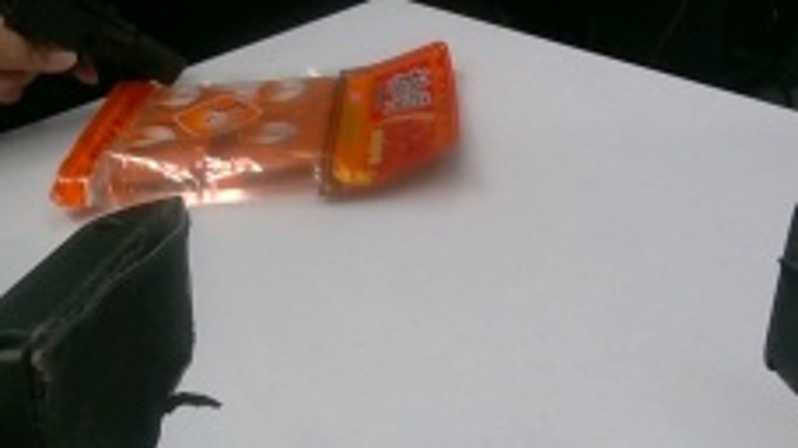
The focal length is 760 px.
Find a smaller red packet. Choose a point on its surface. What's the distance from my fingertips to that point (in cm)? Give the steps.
Where the fingertips would meet: pixel (464, 253), depth: about 11.2 cm
Smaller red packet: pixel (400, 113), depth: about 51.5 cm
Ahead = object depth - fingertip depth = 51.5 - 11.2 = 40.3 cm
Right of the fingertips: about -1.1 cm
Down from the fingertips: about -7.1 cm
Distance = sqrt(ahead^2 + right^2 + down^2) = sqrt(40.3^2 + (-1.1)^2 + (-7.1)^2) = 40.9 cm
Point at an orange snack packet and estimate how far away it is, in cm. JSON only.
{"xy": [204, 134], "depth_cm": 51.3}
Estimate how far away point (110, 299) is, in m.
0.07
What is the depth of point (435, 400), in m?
0.32
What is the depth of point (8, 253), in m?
0.45
